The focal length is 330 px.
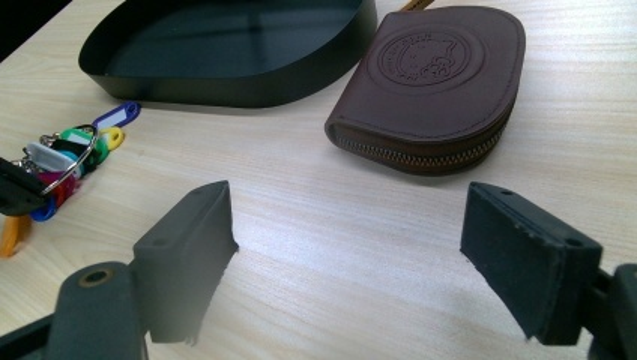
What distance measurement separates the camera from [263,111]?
0.757 feet

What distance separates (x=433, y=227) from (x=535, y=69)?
0.113 metres

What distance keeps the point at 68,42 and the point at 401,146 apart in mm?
483

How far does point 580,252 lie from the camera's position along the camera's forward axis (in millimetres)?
61

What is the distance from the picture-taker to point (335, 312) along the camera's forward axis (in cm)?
14.3

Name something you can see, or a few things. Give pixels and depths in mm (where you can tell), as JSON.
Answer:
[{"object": "brown zipped pouch", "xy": [436, 74], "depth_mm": 166}, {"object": "tray", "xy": [226, 74]}]

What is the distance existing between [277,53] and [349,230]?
0.168 meters

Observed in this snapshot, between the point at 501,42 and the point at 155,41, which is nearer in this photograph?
the point at 501,42

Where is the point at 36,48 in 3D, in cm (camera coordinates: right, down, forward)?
(-38.8, -18.1, 44.8)

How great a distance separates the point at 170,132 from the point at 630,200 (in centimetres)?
27.2

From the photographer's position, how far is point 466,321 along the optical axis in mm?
127

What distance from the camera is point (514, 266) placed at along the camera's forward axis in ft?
0.245

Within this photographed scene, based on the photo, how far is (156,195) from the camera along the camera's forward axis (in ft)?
0.709

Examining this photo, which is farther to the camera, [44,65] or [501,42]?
[44,65]

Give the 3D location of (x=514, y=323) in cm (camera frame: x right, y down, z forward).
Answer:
(7.4, 5.4, 12.2)

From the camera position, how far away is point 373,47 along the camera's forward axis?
7.59 inches

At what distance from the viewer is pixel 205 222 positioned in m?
0.077
